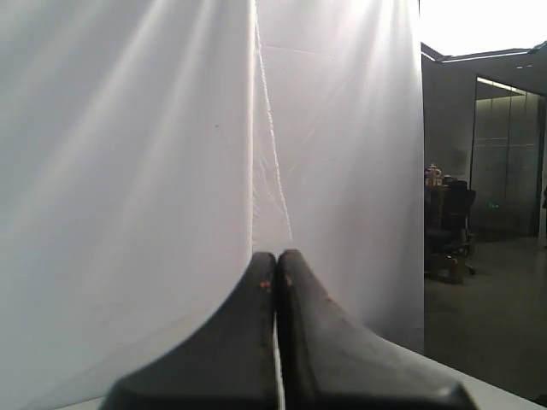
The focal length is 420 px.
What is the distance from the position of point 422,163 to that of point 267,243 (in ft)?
1.687

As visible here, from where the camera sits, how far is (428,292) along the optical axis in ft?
13.074

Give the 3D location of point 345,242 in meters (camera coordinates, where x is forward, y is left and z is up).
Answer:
(1.013, -0.177, -0.135)

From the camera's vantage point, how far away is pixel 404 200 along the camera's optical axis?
110.9 cm

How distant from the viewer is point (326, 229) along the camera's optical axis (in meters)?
0.980

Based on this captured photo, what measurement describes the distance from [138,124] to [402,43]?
0.711m

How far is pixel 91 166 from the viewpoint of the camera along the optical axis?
2.187ft

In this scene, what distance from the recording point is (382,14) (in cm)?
103.5

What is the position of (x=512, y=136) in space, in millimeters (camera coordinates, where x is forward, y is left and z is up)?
(5229, -2956, 614)

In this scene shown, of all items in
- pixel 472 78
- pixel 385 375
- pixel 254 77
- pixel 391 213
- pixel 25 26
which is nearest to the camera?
pixel 385 375

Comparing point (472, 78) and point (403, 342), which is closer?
point (403, 342)

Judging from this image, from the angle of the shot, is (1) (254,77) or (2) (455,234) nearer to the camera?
(1) (254,77)

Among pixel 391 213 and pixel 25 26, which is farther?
pixel 391 213

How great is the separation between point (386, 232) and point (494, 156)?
15.540 feet

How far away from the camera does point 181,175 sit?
740 mm

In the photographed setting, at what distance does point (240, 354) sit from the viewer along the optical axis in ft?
0.227

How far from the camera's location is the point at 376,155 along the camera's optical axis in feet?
3.441

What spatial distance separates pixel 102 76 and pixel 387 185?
71.3cm

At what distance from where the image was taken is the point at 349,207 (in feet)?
3.322

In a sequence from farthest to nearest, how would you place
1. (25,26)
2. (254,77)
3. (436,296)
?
(436,296)
(254,77)
(25,26)

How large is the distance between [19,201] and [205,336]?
2.118 feet

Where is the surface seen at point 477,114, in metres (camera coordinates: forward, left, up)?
(5.028, -2.431, 0.844)

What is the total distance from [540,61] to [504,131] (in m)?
0.949
